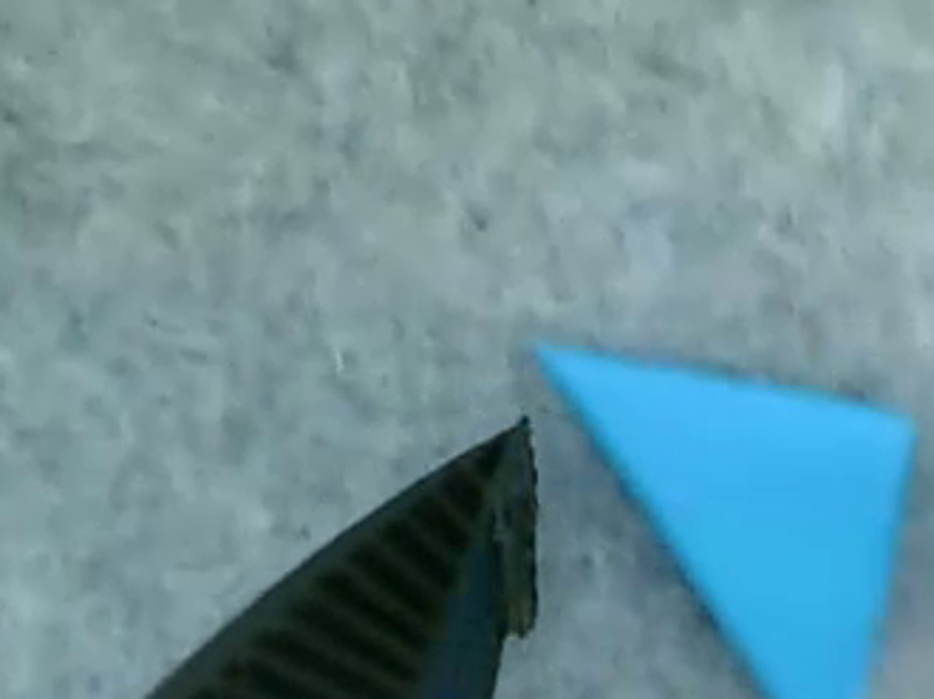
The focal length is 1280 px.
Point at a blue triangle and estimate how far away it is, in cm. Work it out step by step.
Position in the image: (754, 507)
Edges: (692, 579), (913, 430)
Size in the image = √((913 - 692)² + (579 - 430)²) = 267 px
Real size ≈ 2.3 cm
Depth = focal length × real size / size in the image = 1280 × 2.3 / 267 = 11.0 cm
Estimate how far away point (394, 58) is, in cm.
12.5
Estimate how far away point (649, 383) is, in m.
0.113
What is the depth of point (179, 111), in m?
0.125
